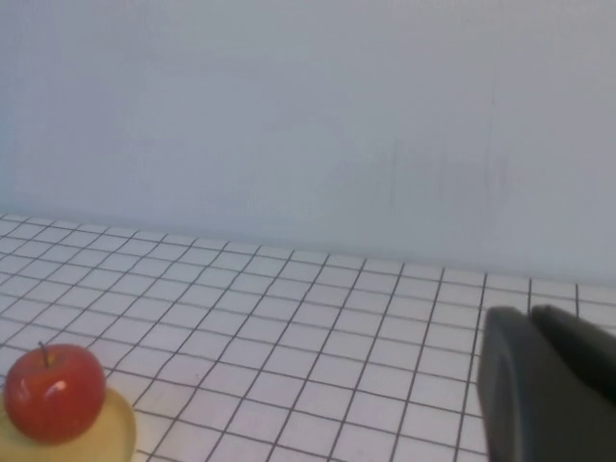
the pale wall at (308,116)–the surface at (276,177) distance: 9.5 centimeters
the pale wall at (308,116) depth: 70.2 centimeters
distance from camera to the surface at (115,153): 82.0 centimeters
depth at the surface at (319,108): 69.3 centimeters
